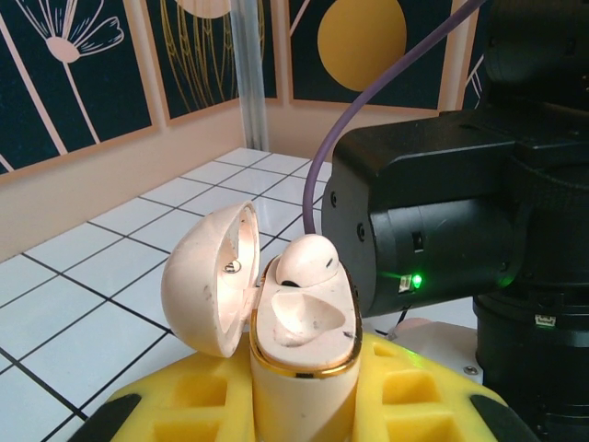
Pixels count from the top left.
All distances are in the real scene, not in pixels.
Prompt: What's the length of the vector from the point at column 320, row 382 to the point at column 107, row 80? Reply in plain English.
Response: The Euclidean distance from the point at column 320, row 382 to the point at column 107, row 80 measures 24.8 inches.

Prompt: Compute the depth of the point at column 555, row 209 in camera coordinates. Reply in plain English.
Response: In camera coordinates, the point at column 555, row 209 has a depth of 4.6 inches.

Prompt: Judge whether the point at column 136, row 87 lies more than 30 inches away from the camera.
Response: No

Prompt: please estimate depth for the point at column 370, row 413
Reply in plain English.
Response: From the lens, the point at column 370, row 413 is about 2.4 inches away.

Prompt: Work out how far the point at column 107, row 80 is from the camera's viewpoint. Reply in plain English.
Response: In camera coordinates, the point at column 107, row 80 has a depth of 22.1 inches.

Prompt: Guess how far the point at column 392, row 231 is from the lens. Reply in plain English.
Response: In this image, the depth of the point at column 392, row 231 is roughly 4.6 inches.

